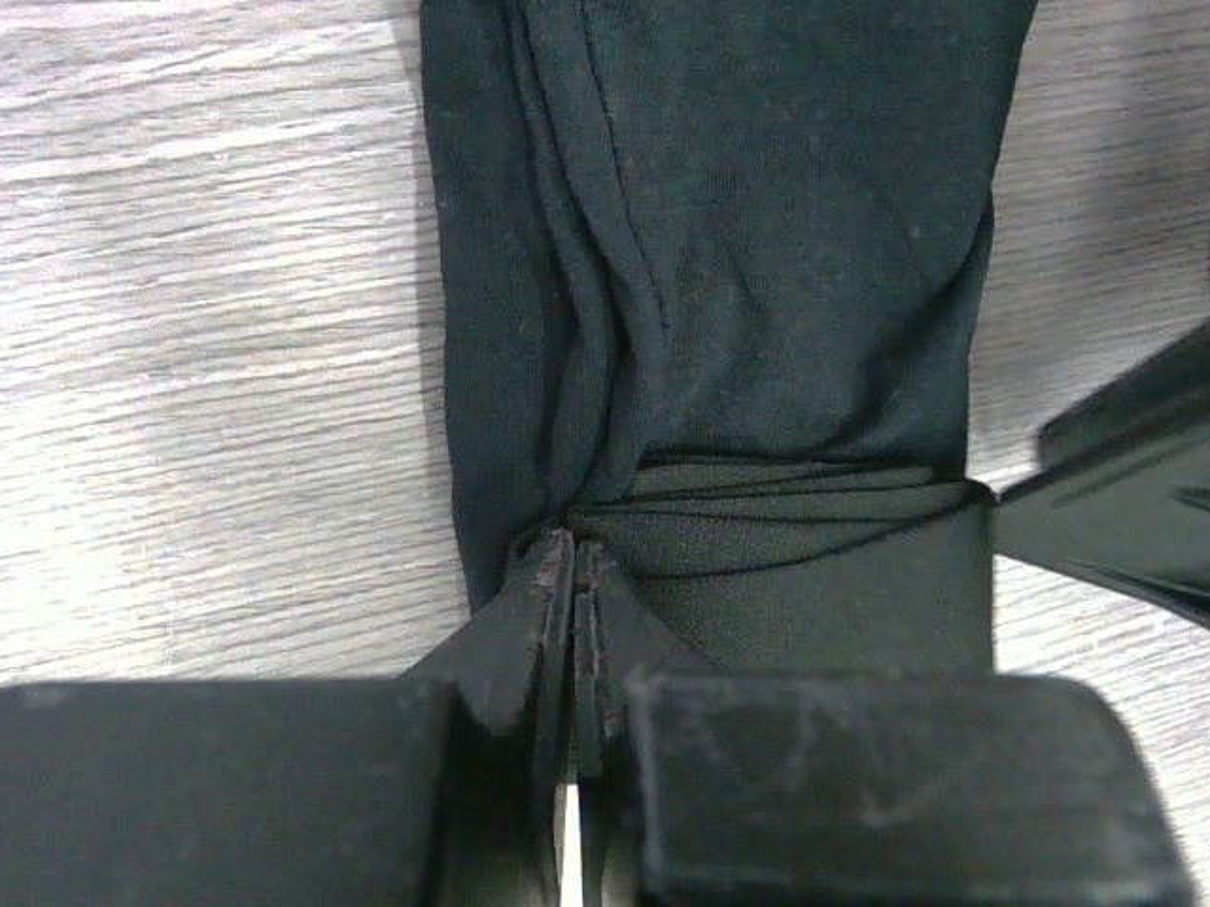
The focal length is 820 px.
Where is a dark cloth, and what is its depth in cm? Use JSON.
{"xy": [715, 161], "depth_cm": 13.7}
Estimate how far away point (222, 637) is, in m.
0.15
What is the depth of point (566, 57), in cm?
12.8
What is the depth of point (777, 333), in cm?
14.5
